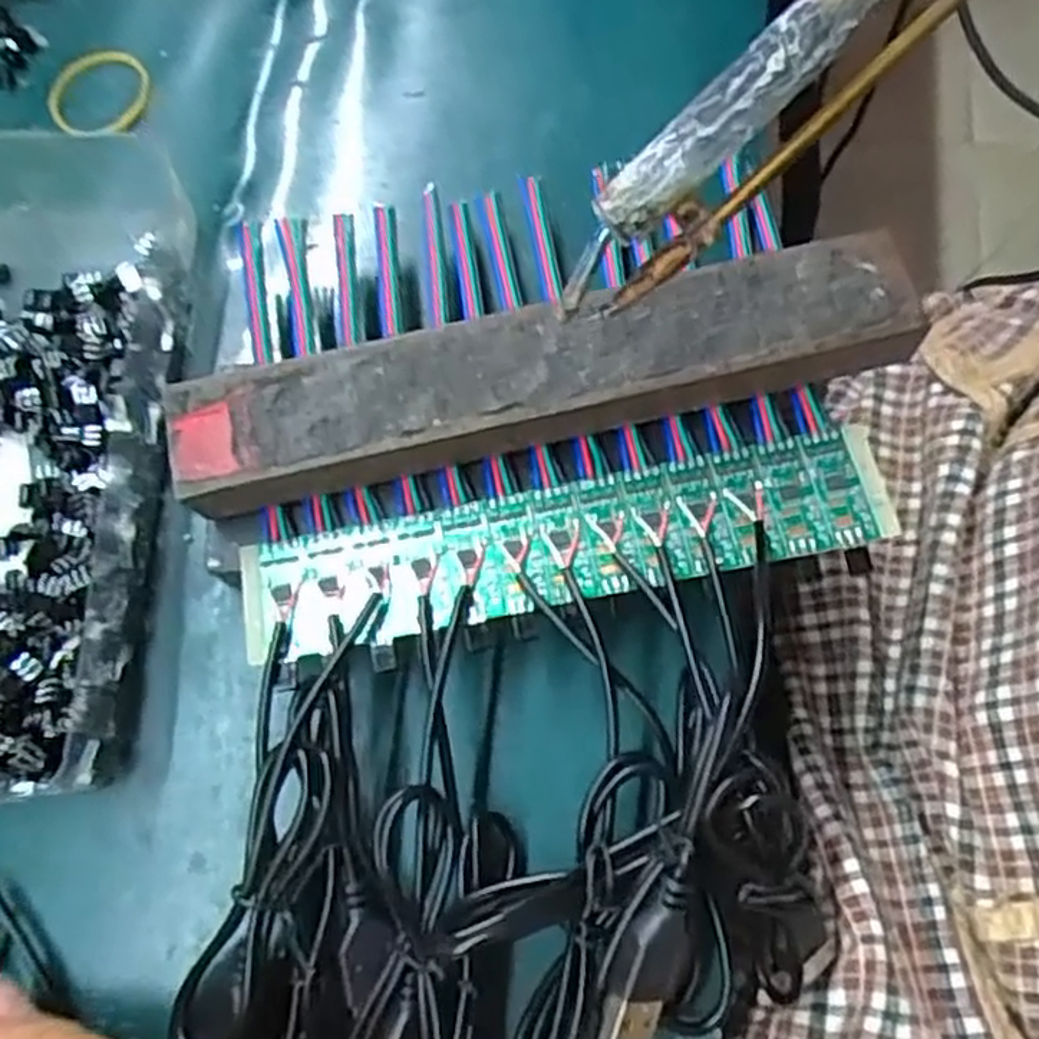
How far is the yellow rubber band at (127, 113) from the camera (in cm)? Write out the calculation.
Edge pixels: (47, 95), (151, 95)
True size ≈ 3.4 cm
Size in pixels = 151 - 47 = 104 px
Focal length ≈ 940 px
Distance = focal length × true size / size in pixels = 940 × 3.4 / 104 = 30.7 cm
